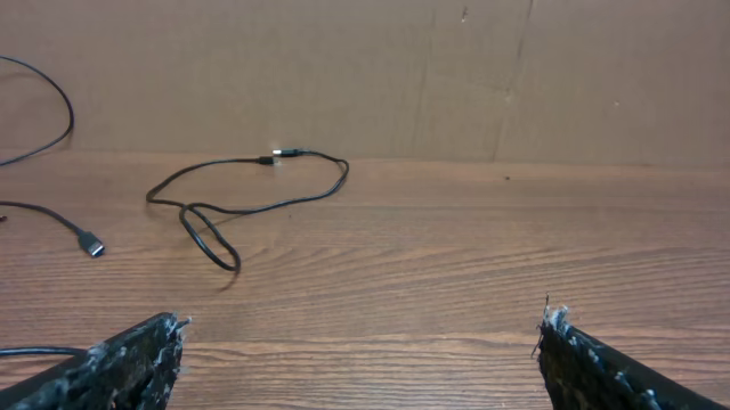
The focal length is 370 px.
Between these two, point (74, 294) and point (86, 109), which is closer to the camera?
point (74, 294)

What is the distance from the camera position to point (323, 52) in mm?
547

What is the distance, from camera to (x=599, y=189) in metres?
0.582

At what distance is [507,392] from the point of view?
0.883 feet

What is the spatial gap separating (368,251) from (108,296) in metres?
0.245

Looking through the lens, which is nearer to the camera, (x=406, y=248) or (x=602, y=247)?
(x=406, y=248)

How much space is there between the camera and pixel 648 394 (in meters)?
0.061

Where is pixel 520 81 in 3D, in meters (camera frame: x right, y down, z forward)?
(0.249, -0.201, 0.594)

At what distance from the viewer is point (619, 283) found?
0.385 meters

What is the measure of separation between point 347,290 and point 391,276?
1.95 inches

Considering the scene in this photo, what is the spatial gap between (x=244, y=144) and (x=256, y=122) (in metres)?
0.042

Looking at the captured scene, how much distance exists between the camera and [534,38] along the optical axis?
0.565 metres

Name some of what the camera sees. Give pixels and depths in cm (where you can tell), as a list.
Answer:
- looped cable [265,210]
- brown cardboard wall [479,68]: 57.9 cm

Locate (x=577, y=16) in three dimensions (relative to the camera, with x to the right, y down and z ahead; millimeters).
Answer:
(320, -287, 555)

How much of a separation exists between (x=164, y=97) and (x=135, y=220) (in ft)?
0.742

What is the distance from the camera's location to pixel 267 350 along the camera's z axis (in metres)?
0.287

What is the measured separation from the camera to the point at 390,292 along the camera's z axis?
1.152 ft

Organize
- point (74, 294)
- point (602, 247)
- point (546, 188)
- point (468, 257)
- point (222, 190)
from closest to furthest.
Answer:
point (74, 294)
point (468, 257)
point (602, 247)
point (222, 190)
point (546, 188)
